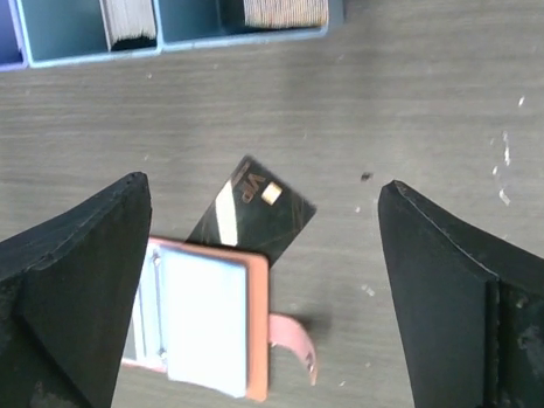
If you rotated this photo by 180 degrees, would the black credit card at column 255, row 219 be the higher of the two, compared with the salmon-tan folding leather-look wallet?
no
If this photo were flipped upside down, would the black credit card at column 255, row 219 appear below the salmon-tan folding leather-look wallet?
yes
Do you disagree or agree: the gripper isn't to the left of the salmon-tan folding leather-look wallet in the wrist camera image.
agree
